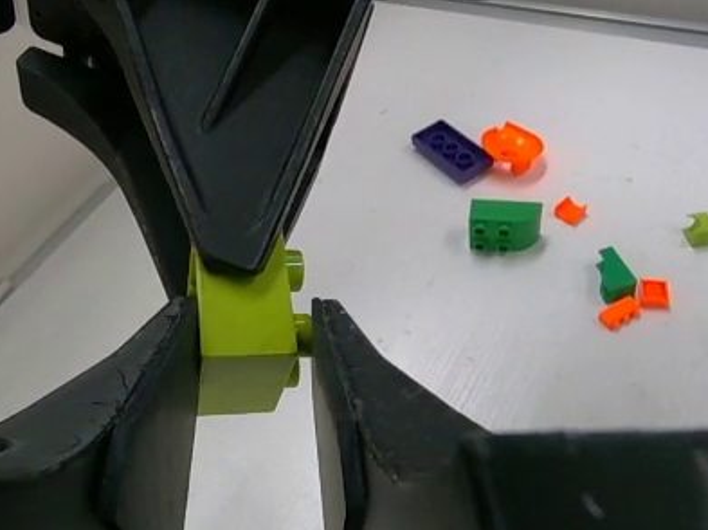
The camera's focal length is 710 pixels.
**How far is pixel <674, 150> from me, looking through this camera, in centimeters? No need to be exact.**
55

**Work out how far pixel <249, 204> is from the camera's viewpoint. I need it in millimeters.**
150

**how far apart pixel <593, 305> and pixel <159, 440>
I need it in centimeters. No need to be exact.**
41

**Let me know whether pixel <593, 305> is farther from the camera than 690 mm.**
nope

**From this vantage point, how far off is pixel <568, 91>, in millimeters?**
614

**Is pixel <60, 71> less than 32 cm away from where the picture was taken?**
yep

